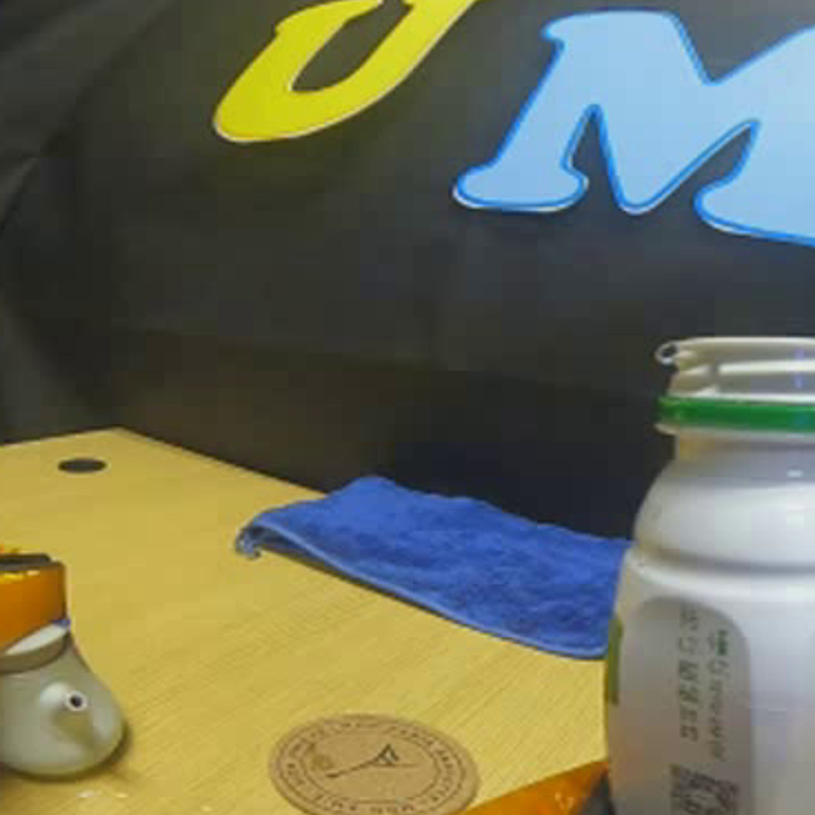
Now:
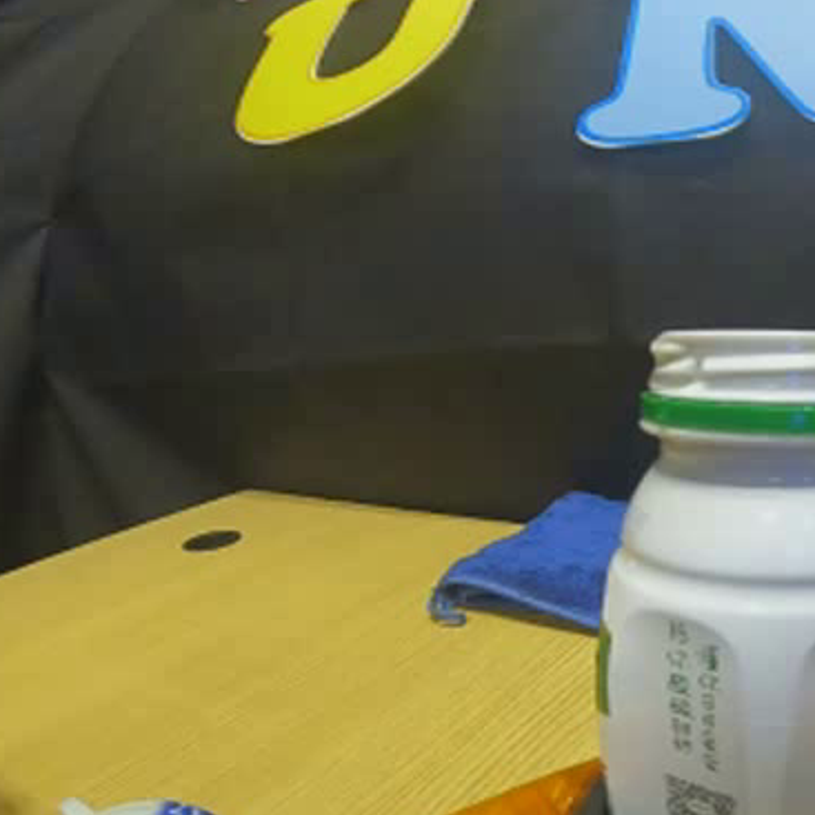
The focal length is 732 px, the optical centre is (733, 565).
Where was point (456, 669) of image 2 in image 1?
[241, 583]
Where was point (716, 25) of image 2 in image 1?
[591, 111]
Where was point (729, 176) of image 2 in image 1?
[549, 247]
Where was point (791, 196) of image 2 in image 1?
[589, 272]
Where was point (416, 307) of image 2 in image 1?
[293, 304]
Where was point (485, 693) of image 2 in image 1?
[254, 601]
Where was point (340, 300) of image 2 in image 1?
[240, 285]
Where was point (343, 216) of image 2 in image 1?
[261, 215]
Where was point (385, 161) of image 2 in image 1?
[305, 177]
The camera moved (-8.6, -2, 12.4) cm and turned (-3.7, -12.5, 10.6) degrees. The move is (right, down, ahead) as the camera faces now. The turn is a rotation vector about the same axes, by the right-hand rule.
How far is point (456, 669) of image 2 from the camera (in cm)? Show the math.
In image 1: (241, 583)
Lens distortion: too large to triangulate
Depth ~ 32.8 cm
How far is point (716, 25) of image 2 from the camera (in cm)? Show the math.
In image 1: (591, 111)
Lens distortion: too large to triangulate
Depth ~ 35.0 cm
